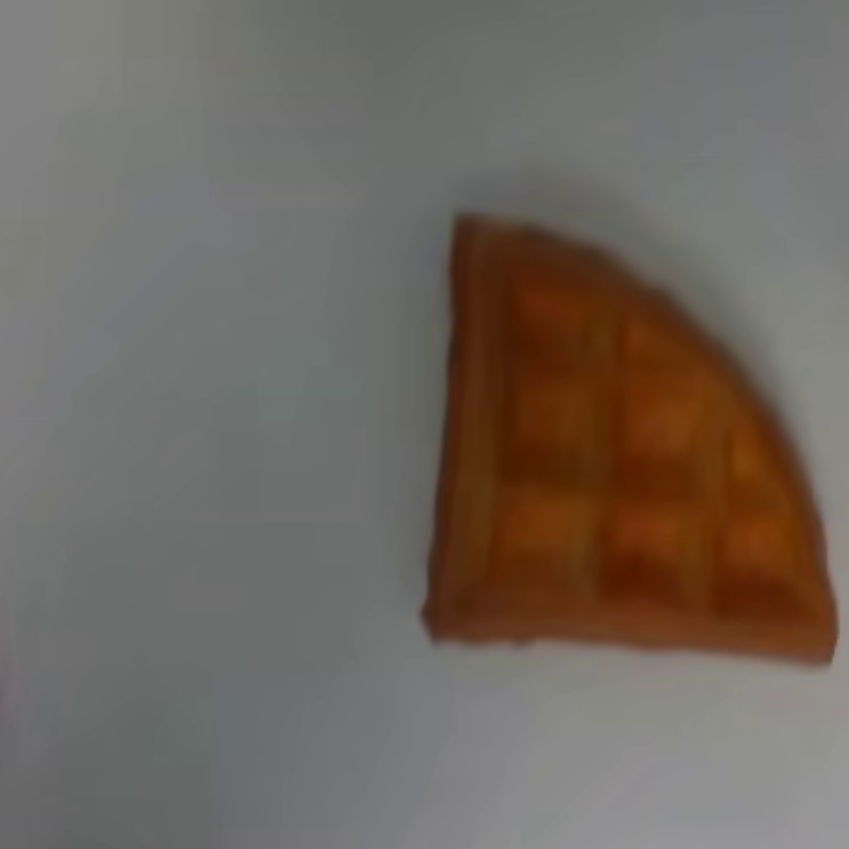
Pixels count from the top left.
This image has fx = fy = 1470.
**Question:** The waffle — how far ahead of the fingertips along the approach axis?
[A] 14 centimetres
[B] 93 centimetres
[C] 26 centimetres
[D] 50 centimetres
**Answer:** A

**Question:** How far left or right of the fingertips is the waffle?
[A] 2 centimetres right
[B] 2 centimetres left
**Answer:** A

